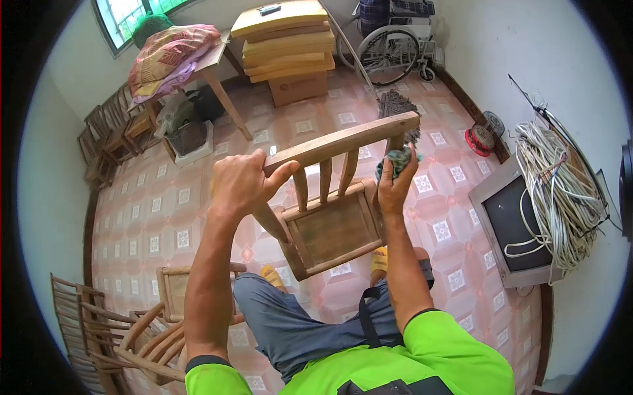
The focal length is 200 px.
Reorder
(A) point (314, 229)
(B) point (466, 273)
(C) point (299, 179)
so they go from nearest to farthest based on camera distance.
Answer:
1. (C) point (299, 179)
2. (A) point (314, 229)
3. (B) point (466, 273)

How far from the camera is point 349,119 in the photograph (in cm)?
131.3

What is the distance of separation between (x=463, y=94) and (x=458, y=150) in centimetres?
76.6

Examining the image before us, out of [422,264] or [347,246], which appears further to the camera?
[347,246]

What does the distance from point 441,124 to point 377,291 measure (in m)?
1.426

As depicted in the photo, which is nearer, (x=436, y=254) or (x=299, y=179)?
(x=299, y=179)

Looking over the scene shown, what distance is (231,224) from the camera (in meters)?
0.263

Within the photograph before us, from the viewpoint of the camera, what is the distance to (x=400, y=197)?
0.425m

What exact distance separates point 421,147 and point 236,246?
1.288 m

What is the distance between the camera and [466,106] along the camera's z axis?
1474 millimetres

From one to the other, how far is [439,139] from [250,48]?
54.34 inches

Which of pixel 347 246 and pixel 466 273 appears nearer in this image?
pixel 347 246

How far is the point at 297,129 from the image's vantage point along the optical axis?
1.296m

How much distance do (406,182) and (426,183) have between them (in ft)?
2.751

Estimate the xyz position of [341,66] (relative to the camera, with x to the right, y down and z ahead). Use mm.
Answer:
(114, -1080, 1516)

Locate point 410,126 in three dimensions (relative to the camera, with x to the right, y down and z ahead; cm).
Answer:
(16.2, -12.9, 36.4)

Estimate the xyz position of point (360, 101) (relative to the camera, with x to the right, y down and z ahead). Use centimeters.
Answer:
(25.3, -70.3, 146.4)

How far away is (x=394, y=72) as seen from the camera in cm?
162.8

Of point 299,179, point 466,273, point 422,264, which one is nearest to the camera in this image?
point 299,179

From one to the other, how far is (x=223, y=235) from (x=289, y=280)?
0.801 m

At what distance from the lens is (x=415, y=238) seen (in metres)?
1.007

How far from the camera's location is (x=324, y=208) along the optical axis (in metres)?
0.696

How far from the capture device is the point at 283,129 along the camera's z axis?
1298 mm
